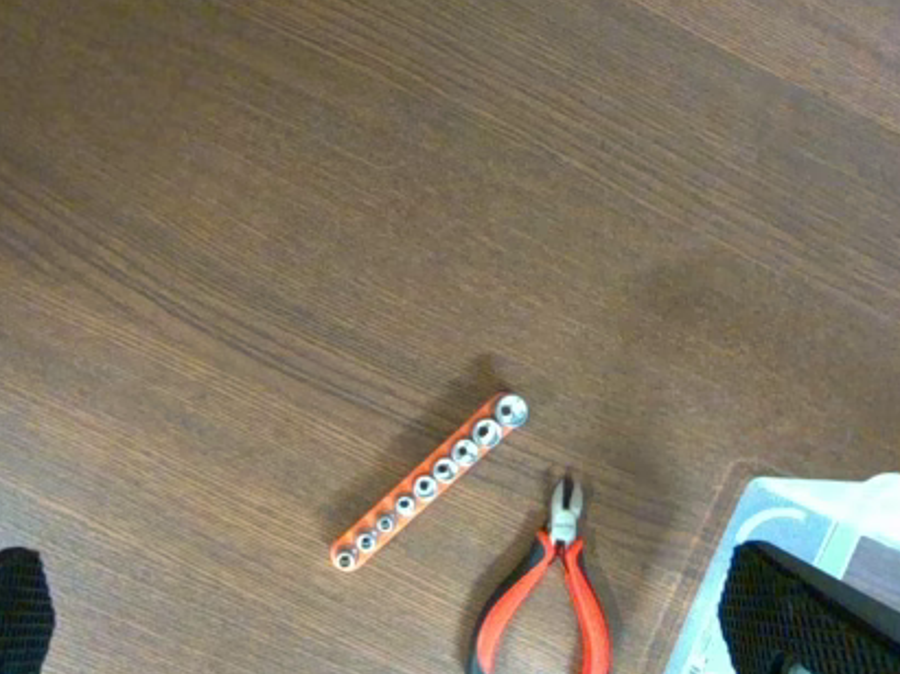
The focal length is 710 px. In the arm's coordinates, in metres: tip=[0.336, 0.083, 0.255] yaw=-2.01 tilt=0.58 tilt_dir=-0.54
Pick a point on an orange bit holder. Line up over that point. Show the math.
Orange bit holder: pixel (353, 552)
Spot straight below the gripper: (352, 459)
Offset right in the picture ≈ 0.002 m
Offset up in the picture ≈ -0.046 m
Picture right, in the arm's axes = (cos(yaw), sin(yaw)) = (cos(-2.01), sin(-2.01)) = (-0.425, -0.905)
Picture up, in the arm's axes = (-sin(yaw), cos(yaw)) = (0.905, -0.425)
Move = offset right × picture right + offset up × picture up = 0.002 × (-0.425, -0.905) + (-0.046) × (0.905, -0.425) = (-0.042, 0.018) m
Goal = tip + move = (0.336, 0.083) + (-0.042, 0.018) = (0.294, 0.101) m
Distance to move = √((-0.042)² + 0.018²) = 0.046 m
Lined up to begin with (within 0.02 m)? 0.046 ≥ 0.02, so no
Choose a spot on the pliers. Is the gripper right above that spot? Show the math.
Pliers: pixel (557, 537)
Spot straight below the gripper: (352, 459)
Offset right in the picture ≈ 0.103 m
Offset up in the picture ≈ -0.038 m
Picture right, in the arm's axes = (cos(yaw), sin(yaw)) = (cos(-2.01), sin(-2.01)) = (-0.425, -0.905)
Picture up, in the arm's axes = (-sin(yaw), cos(yaw)) = (0.905, -0.425)
Move = offset right × picture right + offset up × picture up = 0.103 × (-0.425, -0.905) + (-0.038) × (0.905, -0.425) = (-0.078, -0.077) m
Goal = tip + move = (0.336, 0.083) + (-0.078, -0.077) = (0.258, 0.006) m
Distance to move = √((-0.078)² + (-0.077)²) = 0.110 m
Lined up (within 0.02 m)? 0.110 ≥ 0.02, so no
